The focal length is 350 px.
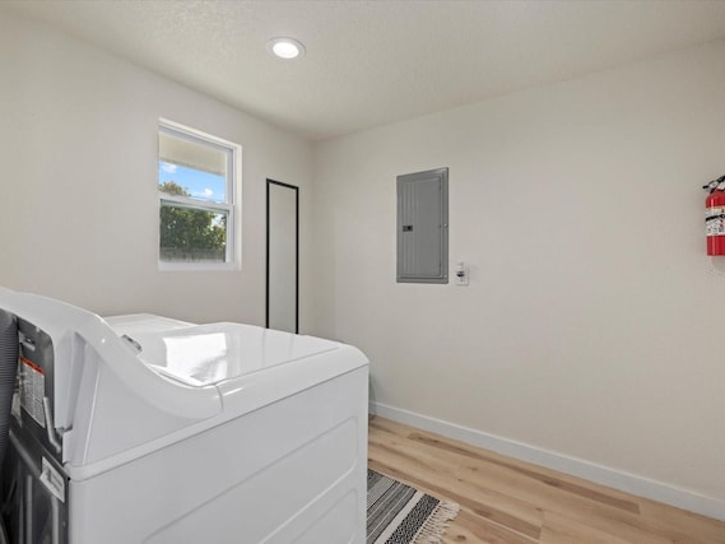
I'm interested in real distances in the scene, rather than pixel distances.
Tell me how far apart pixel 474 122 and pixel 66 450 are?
2662 mm

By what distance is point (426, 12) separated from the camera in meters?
1.57

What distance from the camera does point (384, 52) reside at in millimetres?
1862

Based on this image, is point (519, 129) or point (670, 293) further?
point (519, 129)

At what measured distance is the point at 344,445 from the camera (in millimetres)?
962

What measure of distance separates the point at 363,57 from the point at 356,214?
1286mm

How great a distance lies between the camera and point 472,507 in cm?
183

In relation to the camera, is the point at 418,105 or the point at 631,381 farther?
the point at 418,105

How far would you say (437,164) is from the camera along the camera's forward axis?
103 inches

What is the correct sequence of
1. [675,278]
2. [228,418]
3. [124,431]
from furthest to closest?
[675,278] > [228,418] > [124,431]

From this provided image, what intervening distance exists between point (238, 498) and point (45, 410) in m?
0.38

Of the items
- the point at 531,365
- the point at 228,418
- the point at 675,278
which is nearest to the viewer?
the point at 228,418

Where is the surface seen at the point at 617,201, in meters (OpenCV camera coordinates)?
(1.42, -0.39, 2.03)

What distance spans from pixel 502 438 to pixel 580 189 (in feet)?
5.43

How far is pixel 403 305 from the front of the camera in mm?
2779

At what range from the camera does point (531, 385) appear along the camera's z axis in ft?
7.48

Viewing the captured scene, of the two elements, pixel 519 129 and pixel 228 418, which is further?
pixel 519 129

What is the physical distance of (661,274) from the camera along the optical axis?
193cm

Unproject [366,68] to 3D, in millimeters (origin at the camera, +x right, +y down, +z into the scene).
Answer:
(16, -1170, 2008)

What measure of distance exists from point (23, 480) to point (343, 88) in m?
2.30

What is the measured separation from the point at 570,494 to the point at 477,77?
2.43 m

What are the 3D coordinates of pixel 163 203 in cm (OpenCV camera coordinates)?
(-126, -43, 215)

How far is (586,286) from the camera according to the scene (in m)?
2.11
